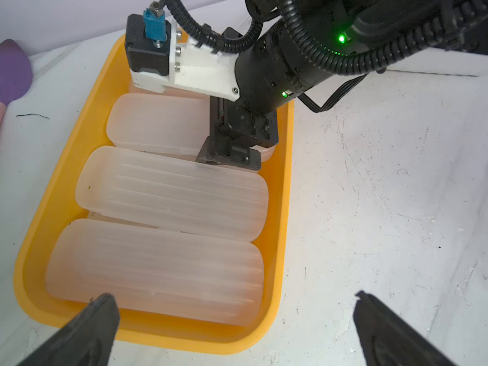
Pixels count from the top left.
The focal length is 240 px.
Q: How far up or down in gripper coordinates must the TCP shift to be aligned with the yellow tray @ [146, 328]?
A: 123 millimetres down
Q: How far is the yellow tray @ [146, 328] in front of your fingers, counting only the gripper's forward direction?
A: About 68 millimetres
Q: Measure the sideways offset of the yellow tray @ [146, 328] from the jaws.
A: 82 millimetres to the left
